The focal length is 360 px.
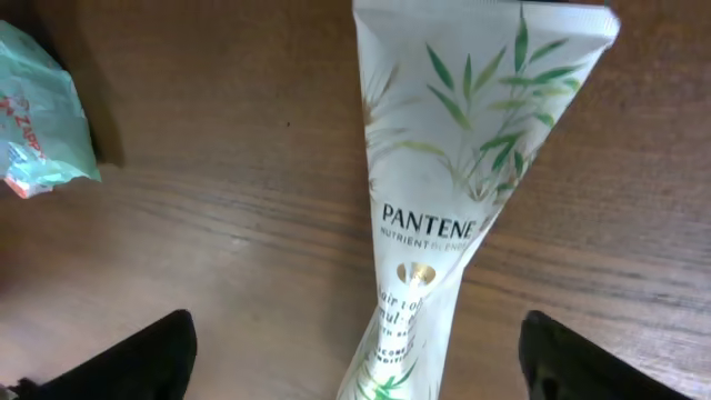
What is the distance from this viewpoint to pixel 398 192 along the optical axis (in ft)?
0.365

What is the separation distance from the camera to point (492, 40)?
0.104 m

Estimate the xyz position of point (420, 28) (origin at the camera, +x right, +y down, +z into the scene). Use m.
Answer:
(0.021, -0.052, 0.109)

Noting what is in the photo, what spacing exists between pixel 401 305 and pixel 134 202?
0.769 feet

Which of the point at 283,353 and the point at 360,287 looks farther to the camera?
the point at 283,353

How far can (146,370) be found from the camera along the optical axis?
0.075 m

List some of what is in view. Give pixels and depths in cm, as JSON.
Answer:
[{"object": "Pantene tube", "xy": [444, 167], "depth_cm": 10.6}]

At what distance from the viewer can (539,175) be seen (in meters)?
0.139

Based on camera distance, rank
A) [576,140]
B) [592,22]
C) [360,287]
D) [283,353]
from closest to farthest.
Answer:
1. [592,22]
2. [576,140]
3. [360,287]
4. [283,353]

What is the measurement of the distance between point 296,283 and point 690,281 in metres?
0.181

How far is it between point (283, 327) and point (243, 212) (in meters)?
0.080

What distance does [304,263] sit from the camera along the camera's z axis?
0.687ft

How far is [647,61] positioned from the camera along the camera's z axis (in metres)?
0.115

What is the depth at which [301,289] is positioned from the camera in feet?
0.713

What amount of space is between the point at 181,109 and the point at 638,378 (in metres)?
0.232

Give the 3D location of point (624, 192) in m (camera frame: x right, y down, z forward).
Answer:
(0.098, -0.002, 0.129)

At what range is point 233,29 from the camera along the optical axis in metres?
0.181

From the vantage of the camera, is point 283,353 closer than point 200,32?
No
